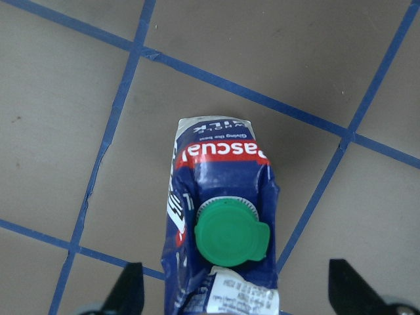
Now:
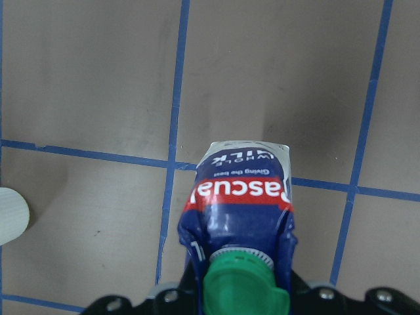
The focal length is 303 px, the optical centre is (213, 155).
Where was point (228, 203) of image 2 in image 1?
moved
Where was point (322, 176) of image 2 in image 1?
[320, 112]
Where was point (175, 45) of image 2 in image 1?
out of view
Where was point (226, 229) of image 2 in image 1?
moved
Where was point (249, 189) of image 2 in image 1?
moved
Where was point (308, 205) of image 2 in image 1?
[294, 143]
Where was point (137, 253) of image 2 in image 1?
[67, 157]
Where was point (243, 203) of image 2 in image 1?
moved
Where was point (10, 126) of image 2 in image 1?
out of view
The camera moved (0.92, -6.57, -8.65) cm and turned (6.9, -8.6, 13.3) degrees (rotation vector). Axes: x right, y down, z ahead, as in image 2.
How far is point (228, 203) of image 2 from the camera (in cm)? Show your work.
Match in image 1: it moved, so can't triangulate
Depth by eye ≈ 13.3 cm
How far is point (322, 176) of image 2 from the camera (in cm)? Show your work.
Match in image 1: (320, 112)
Lens distortion: small
With the camera's turn undone = (320, 112) rotated by (-6.9, 8.6, -13.3) degrees = (362, 117)
Parallax in y = 117 − 176 = -59 px
Pixels from centre = 117 − 155 = -38 px
Depth = (focal length × move down − pixels from centre × move ahead) ÷ parallax = (303 × (-6.57) − (-38) × (-8.65)) ÷ (-59) = (-1990.71 − 328.7) ÷ (-59) = -2319.41 ÷ (-59) = 39.3 cm
